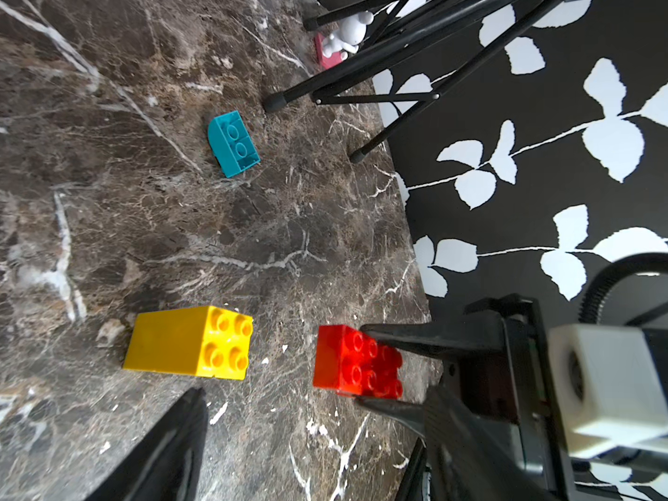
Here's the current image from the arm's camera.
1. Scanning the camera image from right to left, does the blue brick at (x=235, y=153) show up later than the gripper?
yes
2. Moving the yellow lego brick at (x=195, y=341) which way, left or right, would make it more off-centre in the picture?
left
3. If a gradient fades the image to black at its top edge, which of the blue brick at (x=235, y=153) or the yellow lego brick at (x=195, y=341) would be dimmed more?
the blue brick
